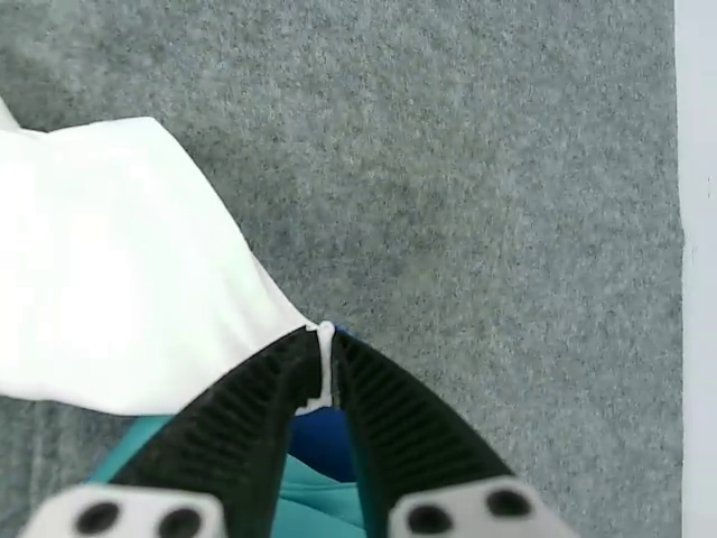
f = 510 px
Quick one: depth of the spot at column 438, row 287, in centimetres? 27.7 centimetres
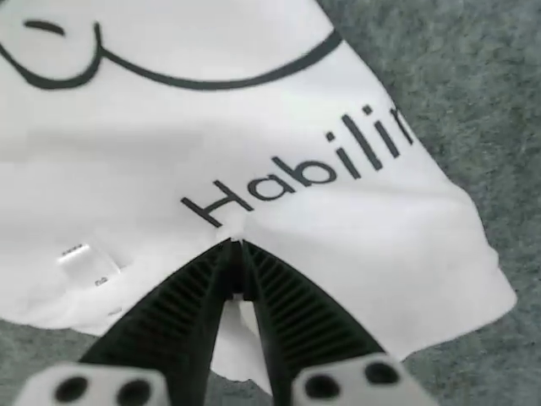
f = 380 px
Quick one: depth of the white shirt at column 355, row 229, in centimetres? 13.7 centimetres
